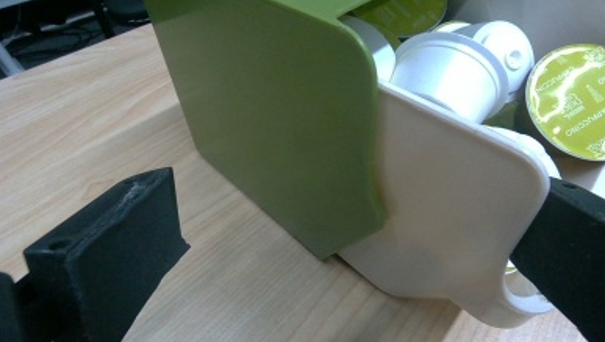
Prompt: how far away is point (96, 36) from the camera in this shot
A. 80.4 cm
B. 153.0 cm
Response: B.

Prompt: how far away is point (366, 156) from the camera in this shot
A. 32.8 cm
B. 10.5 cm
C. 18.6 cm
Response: B.

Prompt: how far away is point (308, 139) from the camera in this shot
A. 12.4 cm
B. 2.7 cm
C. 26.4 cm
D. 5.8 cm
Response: A.

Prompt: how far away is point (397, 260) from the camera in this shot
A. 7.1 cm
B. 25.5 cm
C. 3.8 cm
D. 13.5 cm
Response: D.

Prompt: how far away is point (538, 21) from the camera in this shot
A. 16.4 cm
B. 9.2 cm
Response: A.

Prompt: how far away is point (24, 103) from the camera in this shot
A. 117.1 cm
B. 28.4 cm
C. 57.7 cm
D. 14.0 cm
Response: B.

